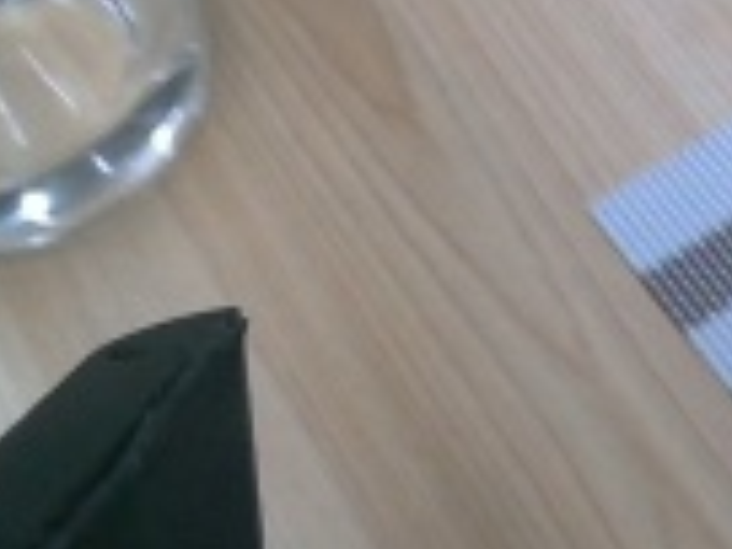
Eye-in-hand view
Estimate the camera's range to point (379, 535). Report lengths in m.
roughly 0.162 m
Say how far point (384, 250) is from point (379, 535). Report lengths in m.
roughly 0.044 m
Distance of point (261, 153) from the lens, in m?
roughly 0.193 m
